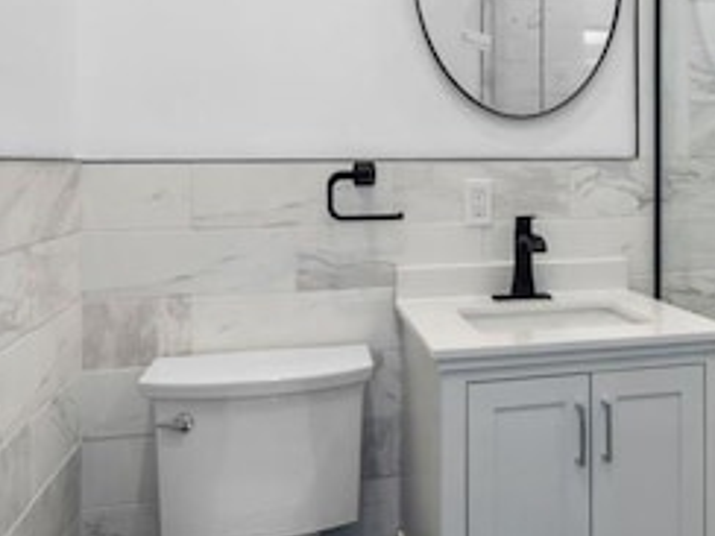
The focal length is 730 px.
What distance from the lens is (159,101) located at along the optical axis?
5.50 feet

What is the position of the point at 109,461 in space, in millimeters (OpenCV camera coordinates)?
(-521, 409, 1759)

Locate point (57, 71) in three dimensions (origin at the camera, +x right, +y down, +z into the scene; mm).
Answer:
(-589, -407, 1533)

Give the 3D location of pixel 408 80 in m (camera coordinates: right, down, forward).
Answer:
(0.13, -0.46, 1.71)

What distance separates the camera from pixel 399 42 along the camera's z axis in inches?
66.7

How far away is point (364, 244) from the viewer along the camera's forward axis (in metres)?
1.74

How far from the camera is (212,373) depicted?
1.58 metres

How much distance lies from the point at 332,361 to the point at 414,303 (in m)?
0.25

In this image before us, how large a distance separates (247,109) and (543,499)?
3.41ft

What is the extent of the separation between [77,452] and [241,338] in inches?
16.4

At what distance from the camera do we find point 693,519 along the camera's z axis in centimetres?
138

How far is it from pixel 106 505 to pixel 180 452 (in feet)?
1.06

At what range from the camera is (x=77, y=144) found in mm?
1675

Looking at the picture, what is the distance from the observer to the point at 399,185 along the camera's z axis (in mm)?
1728

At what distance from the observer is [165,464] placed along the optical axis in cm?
157

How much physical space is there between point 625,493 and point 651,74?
105cm

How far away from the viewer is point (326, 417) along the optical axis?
5.18 feet

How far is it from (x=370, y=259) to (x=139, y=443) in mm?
649
